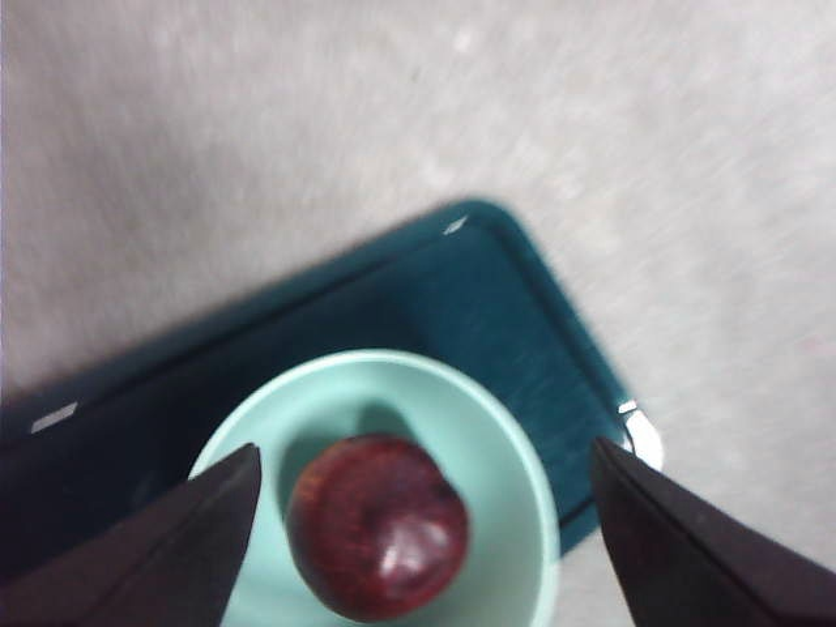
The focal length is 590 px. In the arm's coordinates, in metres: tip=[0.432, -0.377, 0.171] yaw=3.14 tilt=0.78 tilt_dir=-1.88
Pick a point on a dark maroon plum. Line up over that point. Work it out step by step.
Dark maroon plum: pixel (376, 527)
Where the gripper would land: (362, 491)
Gap right in the image ≈ 0.004 m
Gap up in the image ≈ -0.011 m
Image right, in the arm's axes = (cos(yaw), sin(yaw)) = (cos(3.14), sin(3.14)) = (-1.000, 0.002)
Image up, in the arm's axes = (-sin(yaw), cos(yaw)) = (-0.002, -1.000)
Move = gap right * image right + gap up * image up = 0.004 * (-1.000, 0.002) + (-0.011) * (-0.002, -1.000) = (-0.004, 0.011) m
Target = tip + move = (0.432, -0.377) + (-0.004, 0.011) = (0.428, -0.366) m
Length of the move = sqrt((-0.004)^2 + 0.011^2) = 0.012 m
Lined up already (within 0.02 m)? 0.012 < 0.02, so yes
